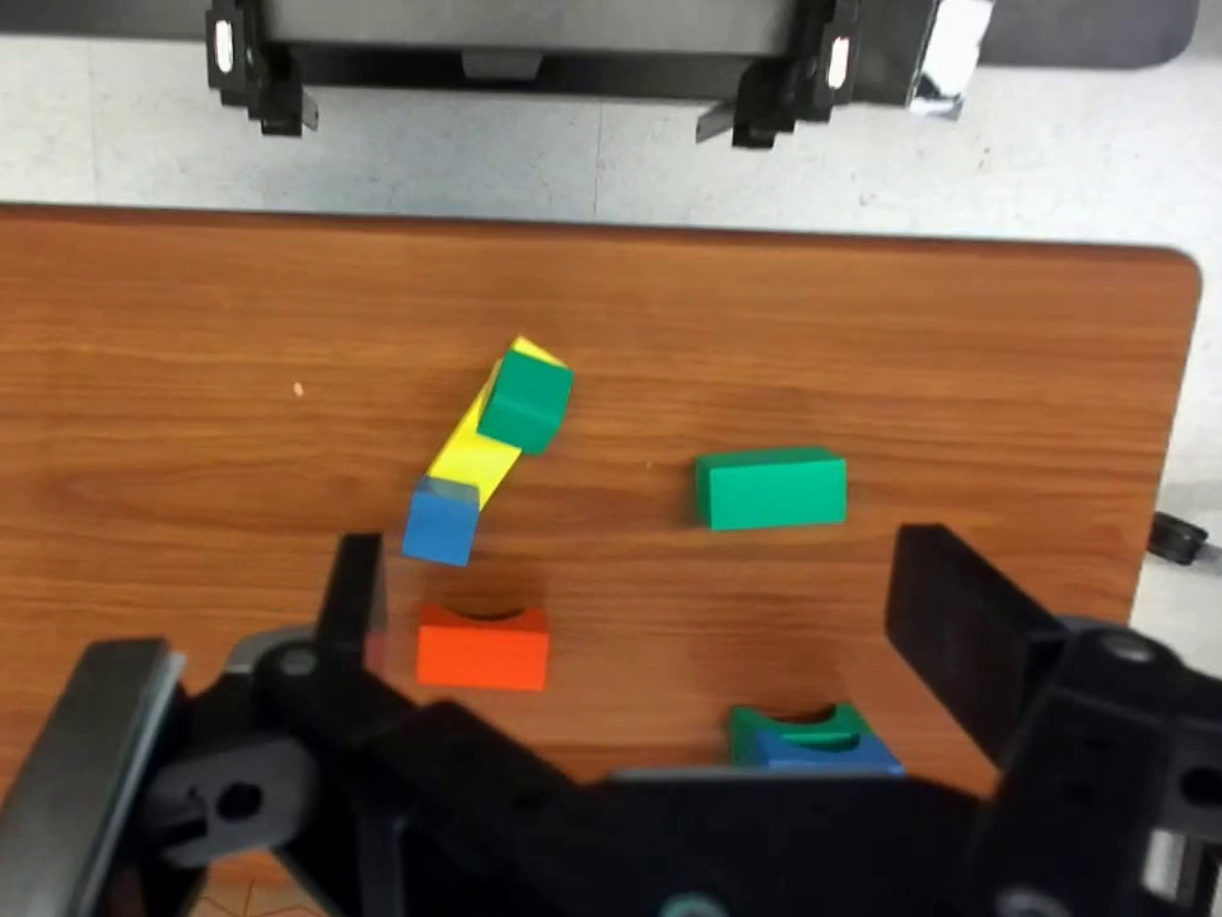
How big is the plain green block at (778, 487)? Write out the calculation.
Real span ≈ 6.4 cm
Endpoints: (697, 493), (846, 483)
Span in the image = √((846 − 697)² + (493 − 483)²) = 149 px
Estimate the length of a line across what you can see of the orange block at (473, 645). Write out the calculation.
Real span ≈ 6.0 cm
Endpoints: (418, 643), (549, 650)
Span in the image = √((549 − 418)² + (650 − 643)²) = 131 px
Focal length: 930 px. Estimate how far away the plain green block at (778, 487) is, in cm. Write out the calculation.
Distance from the camera = focal length × real span / span in the image = 930 × 6.4 / 149 = 39.9 cm
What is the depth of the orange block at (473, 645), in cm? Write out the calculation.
Distance from the camera = focal length × real span / span in the image = 930 × 6.0 / 131 = 42.6 cm
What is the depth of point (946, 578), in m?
0.143
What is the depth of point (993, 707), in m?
0.131
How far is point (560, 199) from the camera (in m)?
1.253
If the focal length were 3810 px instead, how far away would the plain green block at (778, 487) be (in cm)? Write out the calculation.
Distance from the camera = focal length × real span / span in the image = 3810 × 6.4 / 149 = 163.7 cm
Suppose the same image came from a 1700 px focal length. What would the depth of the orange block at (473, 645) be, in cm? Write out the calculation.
Distance from the camera = focal length × real span / span in the image = 1700 × 6.0 / 131 = 77.9 cm
